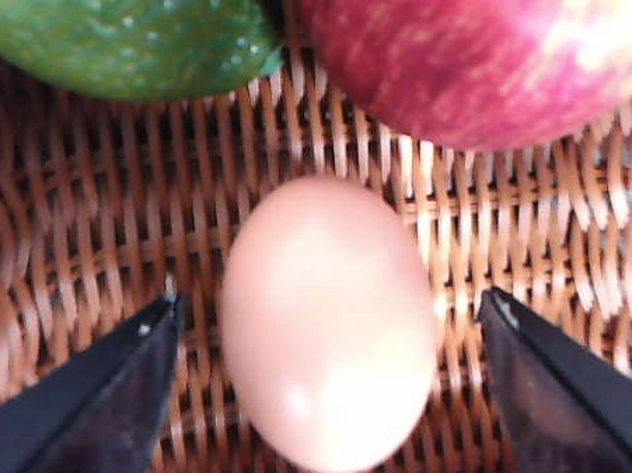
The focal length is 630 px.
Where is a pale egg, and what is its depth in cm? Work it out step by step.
Pixel: (328, 316)
Opposite edges: (222, 326), (436, 326)
Span in pixels = 436 - 222 = 214 px
Actual span ≈ 4.2 cm
Distance from the camera = focal length * actual span / span in pixels = 630 * 4.2 / 214 = 12.4 cm
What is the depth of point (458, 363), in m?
0.161
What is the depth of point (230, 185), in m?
0.148
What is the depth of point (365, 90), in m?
0.104
